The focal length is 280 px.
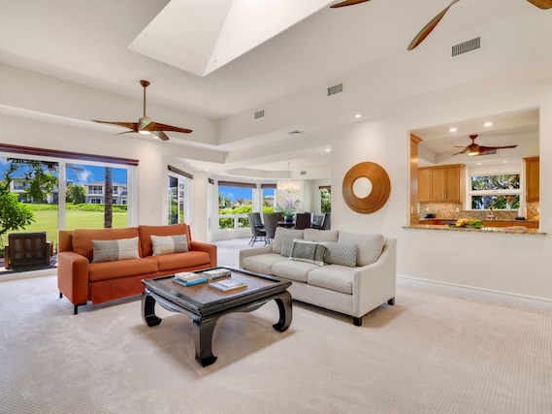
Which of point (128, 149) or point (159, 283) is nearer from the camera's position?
point (159, 283)

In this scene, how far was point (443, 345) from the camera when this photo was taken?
2.39 m

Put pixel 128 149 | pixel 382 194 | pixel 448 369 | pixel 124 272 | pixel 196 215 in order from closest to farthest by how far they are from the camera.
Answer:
pixel 448 369, pixel 124 272, pixel 382 194, pixel 128 149, pixel 196 215

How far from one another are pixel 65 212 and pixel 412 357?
19.1 feet

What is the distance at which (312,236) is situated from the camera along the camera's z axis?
3.91 meters

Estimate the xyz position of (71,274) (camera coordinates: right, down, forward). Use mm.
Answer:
(-2296, 762, 3148)

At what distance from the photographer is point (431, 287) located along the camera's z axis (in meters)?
3.99

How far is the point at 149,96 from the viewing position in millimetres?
5065

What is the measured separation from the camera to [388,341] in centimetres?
247

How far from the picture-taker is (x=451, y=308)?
127 inches

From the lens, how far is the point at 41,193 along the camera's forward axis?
4920 millimetres

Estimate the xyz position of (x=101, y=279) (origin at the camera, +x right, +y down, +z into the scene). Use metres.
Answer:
(-2.07, 0.86, 3.32)

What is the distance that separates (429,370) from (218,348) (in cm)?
166

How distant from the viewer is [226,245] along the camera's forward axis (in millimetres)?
8659

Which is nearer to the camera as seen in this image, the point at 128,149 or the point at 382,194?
the point at 382,194

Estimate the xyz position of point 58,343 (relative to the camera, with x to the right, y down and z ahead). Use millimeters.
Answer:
(-1923, 1211, 2485)

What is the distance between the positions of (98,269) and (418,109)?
15.8 ft

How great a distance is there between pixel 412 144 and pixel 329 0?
2725 millimetres

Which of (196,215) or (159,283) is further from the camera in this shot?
(196,215)

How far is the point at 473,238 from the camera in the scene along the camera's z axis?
3.65 meters

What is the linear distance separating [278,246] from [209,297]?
2.01m

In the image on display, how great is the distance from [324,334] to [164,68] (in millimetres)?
4058

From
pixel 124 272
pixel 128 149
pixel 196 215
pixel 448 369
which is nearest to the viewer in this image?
pixel 448 369
